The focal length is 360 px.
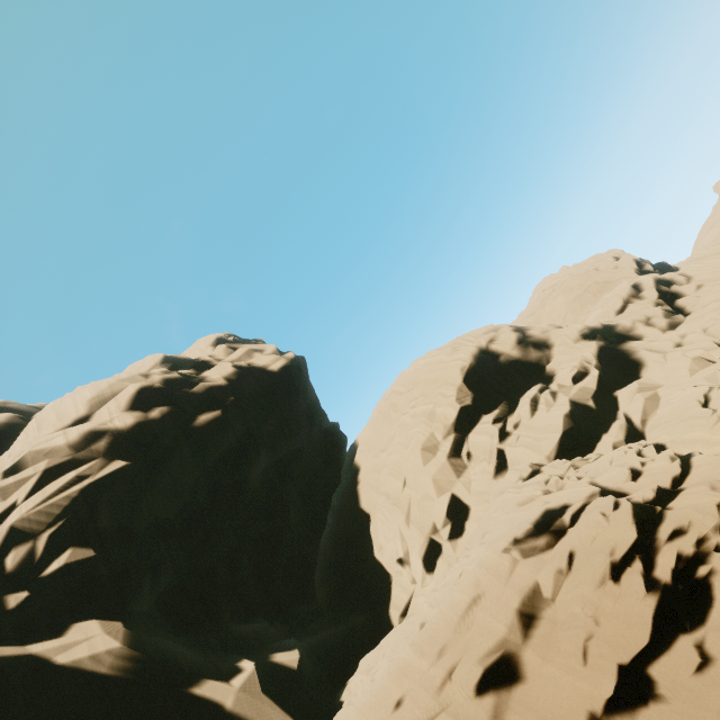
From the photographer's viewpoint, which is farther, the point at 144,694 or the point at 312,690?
the point at 312,690

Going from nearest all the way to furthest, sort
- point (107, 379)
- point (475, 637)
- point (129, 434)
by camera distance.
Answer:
1. point (475, 637)
2. point (129, 434)
3. point (107, 379)

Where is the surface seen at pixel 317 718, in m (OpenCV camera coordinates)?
(-1.46, 12.43, 12.49)

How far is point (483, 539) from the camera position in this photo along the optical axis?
476 inches

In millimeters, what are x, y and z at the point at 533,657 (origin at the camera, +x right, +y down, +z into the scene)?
(3904, 6684, 8086)

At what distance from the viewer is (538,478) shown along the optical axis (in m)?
13.4

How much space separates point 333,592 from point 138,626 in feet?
29.5

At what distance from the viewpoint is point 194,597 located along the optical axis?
1845 cm

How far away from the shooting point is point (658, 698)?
689 centimetres

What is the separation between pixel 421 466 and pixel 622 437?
8722mm

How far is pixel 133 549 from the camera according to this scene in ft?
59.5

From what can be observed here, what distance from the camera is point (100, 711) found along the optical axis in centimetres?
1201

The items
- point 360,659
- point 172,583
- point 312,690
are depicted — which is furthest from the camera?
point 172,583

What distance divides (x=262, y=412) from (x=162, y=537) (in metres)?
11.6

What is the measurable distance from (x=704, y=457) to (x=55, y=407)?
38971 mm

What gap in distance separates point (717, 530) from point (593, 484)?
3.62m

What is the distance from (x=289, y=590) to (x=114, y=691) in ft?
32.8

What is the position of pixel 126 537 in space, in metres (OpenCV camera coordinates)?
(-12.18, 9.24, 18.78)

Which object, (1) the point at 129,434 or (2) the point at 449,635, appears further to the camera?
(1) the point at 129,434

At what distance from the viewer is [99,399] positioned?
1051 inches

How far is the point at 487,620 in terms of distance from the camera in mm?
8891

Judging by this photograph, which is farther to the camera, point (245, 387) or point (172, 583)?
point (245, 387)

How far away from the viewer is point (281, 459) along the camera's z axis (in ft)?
95.1
